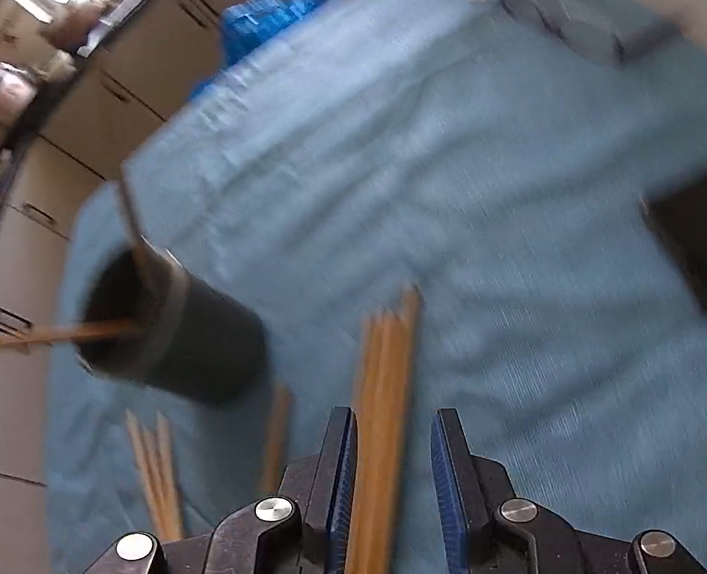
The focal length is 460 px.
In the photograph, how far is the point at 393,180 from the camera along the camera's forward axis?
0.299m

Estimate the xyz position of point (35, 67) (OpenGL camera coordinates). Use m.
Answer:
(-1.392, 0.950, -1.464)

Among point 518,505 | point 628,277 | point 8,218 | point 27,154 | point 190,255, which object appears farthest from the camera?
point 27,154

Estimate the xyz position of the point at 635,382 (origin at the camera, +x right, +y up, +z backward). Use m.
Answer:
(0.126, -0.042, -0.175)

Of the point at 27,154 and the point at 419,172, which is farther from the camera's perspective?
the point at 27,154

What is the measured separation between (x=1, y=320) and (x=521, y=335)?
1.238 metres

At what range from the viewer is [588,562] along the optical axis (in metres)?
0.061

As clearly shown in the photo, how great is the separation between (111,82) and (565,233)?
1.517m

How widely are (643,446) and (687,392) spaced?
32 millimetres

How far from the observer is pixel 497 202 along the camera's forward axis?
0.252 meters

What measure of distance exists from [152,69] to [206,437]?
1.378m

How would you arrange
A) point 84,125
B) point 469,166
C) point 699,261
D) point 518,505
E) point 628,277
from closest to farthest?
point 518,505, point 699,261, point 628,277, point 469,166, point 84,125

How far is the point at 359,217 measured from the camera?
30.1cm

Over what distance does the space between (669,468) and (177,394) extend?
10.44 inches

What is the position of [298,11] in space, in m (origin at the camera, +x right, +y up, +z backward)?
(-0.098, 0.451, -0.653)

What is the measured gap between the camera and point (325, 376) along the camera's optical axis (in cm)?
26.4

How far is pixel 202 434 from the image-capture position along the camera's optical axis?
0.296 m

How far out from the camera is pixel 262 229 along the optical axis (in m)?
0.349

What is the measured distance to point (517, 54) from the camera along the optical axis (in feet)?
0.960

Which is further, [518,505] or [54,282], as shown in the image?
[54,282]

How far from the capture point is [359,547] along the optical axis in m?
0.204

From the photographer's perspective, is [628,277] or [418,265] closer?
[628,277]

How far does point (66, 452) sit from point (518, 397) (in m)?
0.435
